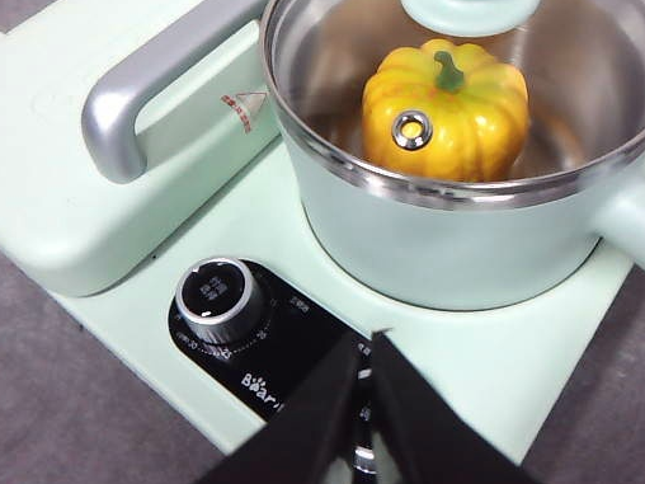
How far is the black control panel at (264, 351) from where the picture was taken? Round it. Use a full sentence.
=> The z-distance from the camera to the black control panel at (264, 351) is 25 centimeters.
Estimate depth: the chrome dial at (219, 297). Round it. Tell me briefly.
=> The depth of the chrome dial at (219, 297) is 25 centimeters.
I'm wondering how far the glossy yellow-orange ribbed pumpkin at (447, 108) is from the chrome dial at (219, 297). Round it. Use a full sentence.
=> The distance of the chrome dial at (219, 297) from the glossy yellow-orange ribbed pumpkin at (447, 108) is about 13 centimeters.
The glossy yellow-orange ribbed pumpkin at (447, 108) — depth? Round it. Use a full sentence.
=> Relative to the camera, the glossy yellow-orange ribbed pumpkin at (447, 108) sits at a depth of 25 centimeters.
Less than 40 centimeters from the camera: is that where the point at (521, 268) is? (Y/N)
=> Y
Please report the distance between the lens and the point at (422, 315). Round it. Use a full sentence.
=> The estimated depth of the point at (422, 315) from the camera is 25 centimeters.
